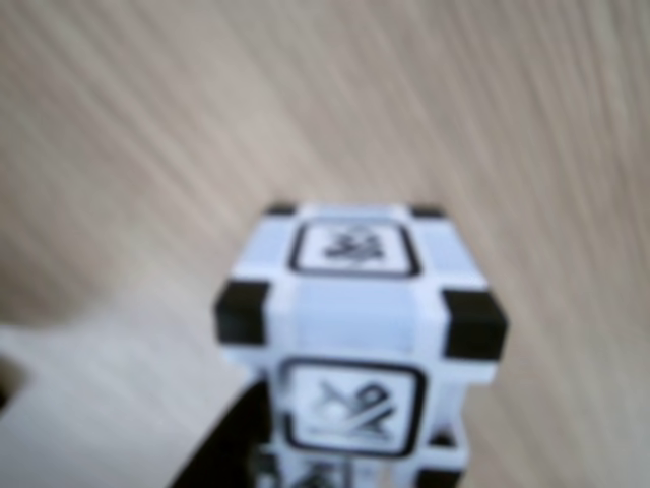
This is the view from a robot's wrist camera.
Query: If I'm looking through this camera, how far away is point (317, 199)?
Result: 4.1 in
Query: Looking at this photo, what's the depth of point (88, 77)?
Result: 3.3 in
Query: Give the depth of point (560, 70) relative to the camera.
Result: 3.5 in
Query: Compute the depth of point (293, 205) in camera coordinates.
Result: 4.1 in
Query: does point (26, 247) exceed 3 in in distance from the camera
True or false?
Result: true
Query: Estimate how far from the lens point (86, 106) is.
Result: 3.4 in
